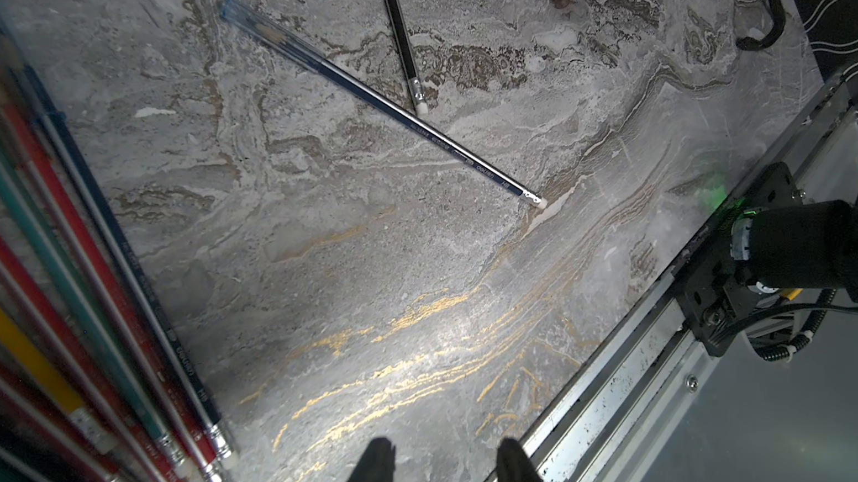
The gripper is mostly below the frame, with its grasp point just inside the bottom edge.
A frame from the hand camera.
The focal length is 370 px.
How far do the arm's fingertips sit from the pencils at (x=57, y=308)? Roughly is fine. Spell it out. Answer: sixteen centimetres
